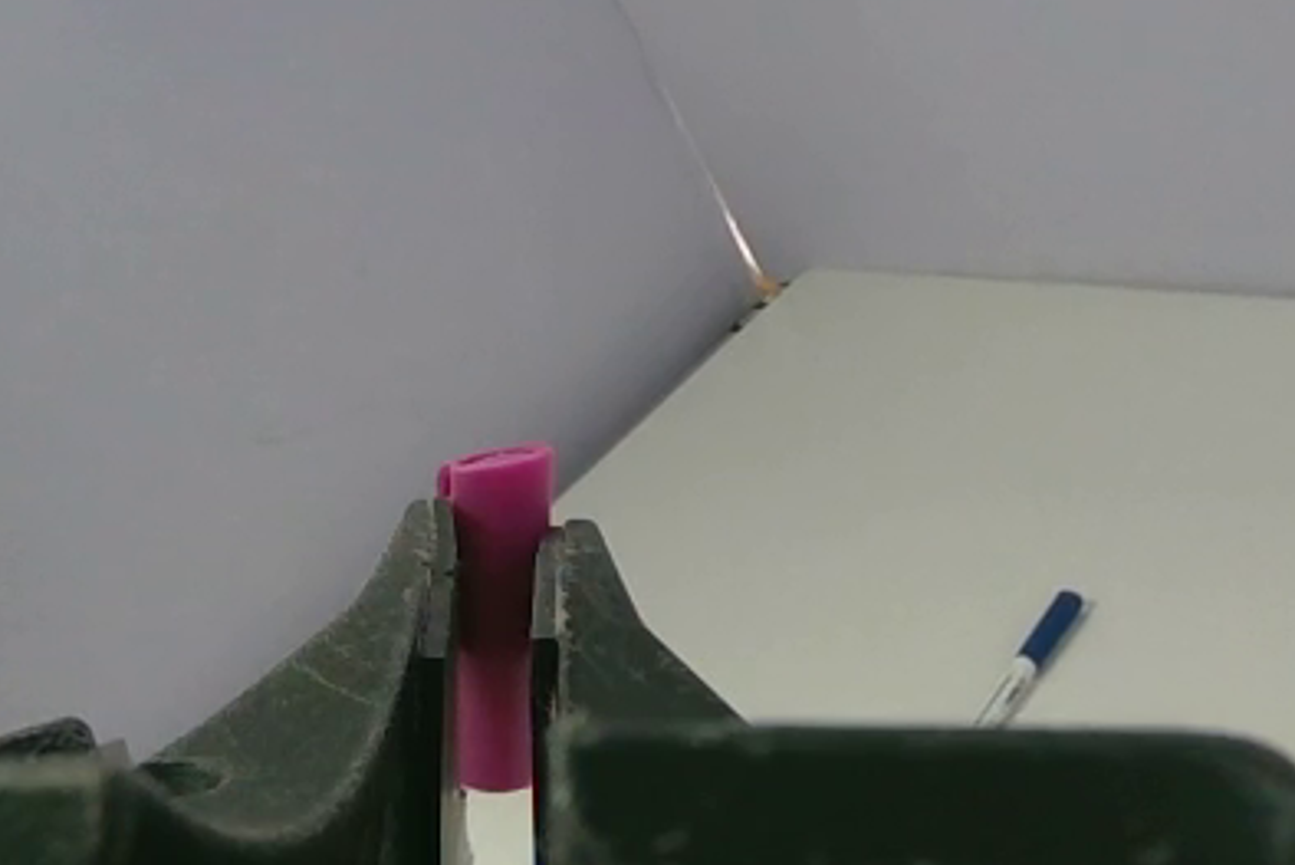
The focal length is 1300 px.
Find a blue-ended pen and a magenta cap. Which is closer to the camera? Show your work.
Blue-ended pen: at (1066, 606), depth ≈ 57.9 cm
Magenta cap: at (497, 491), depth ≈ 14.4 cm
Comparison: 14.4 < 57.9
Closer to the camera: magenta cap
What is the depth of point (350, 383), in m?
0.84
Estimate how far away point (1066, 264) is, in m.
0.80
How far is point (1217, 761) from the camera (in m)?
0.04
